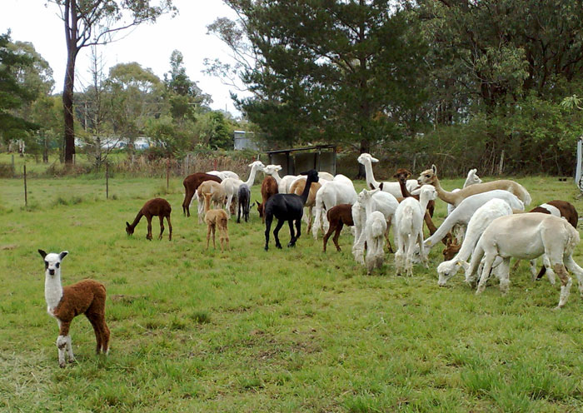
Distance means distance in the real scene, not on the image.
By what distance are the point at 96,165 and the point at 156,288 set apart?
22758mm

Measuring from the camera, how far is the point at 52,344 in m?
5.06

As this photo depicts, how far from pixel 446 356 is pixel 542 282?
3.12 metres

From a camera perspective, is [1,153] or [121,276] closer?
[121,276]

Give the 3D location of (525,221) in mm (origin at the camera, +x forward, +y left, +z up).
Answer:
(5848, -2618, -163)

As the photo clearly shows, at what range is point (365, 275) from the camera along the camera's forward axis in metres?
7.60

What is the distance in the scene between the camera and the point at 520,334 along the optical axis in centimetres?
489

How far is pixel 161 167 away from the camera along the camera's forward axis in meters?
26.6

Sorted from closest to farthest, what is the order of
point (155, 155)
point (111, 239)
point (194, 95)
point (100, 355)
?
point (100, 355), point (111, 239), point (155, 155), point (194, 95)

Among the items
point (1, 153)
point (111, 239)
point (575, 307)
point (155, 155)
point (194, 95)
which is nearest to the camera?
point (575, 307)

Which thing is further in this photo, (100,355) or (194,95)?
(194,95)

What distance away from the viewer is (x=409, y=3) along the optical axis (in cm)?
2648

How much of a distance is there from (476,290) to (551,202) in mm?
2570

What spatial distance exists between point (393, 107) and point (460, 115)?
702cm

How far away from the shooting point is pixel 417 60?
78.3 ft

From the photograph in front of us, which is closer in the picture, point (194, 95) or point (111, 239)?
point (111, 239)

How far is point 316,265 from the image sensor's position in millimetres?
8336

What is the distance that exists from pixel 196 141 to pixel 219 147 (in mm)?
3835

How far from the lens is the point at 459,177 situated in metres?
25.4

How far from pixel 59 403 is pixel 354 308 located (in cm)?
324

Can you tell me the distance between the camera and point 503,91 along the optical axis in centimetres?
2572

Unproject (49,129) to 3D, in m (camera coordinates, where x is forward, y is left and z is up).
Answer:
(42.62, 19.69, 6.27)

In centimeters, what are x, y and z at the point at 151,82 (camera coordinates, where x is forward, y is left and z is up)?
(6053, 1612, 1429)
